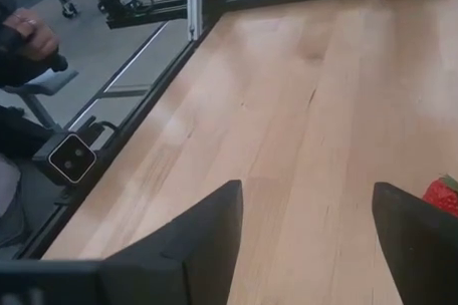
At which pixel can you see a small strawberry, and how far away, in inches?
(446,197), 9.2 inches
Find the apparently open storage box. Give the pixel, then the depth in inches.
I can't tell, because I don't see any apparently open storage box.
